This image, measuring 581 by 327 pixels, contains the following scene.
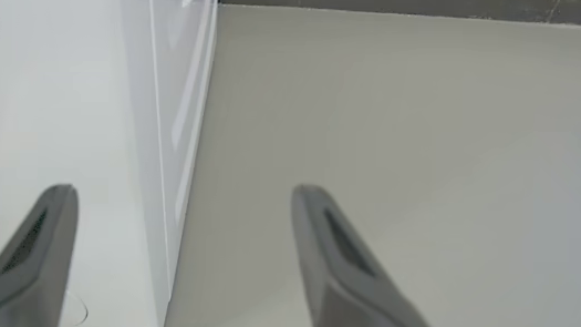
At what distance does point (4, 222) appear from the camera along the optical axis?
0.32 metres

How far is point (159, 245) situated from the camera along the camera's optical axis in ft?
1.28

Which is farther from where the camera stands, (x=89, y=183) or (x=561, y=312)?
(x=561, y=312)

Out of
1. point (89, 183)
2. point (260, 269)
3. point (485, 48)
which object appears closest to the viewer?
point (89, 183)

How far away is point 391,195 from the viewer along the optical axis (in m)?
0.65

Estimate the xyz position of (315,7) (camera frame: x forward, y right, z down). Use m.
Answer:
(0.901, 0.036, -0.251)

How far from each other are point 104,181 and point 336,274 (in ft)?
0.75

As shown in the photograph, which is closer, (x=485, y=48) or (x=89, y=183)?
(x=89, y=183)

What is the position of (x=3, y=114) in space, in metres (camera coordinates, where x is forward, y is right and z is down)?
(0.252, -0.143, -0.025)

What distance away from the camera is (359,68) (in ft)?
2.63

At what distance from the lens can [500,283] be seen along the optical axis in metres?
0.59

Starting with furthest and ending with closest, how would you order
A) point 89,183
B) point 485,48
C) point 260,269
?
point 485,48 > point 260,269 > point 89,183

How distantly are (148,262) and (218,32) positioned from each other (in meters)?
0.55

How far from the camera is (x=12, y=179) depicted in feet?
0.95

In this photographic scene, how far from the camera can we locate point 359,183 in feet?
2.15

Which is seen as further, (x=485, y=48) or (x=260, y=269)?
(x=485, y=48)

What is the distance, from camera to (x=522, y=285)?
1.930 feet

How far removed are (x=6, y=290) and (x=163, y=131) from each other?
268mm

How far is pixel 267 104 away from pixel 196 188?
0.565 feet

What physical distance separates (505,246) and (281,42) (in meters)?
0.41

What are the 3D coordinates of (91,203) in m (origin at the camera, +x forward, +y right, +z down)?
(0.307, -0.117, 0.023)

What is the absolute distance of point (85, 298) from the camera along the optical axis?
15.66 inches

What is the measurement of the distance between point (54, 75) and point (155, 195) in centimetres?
12.7
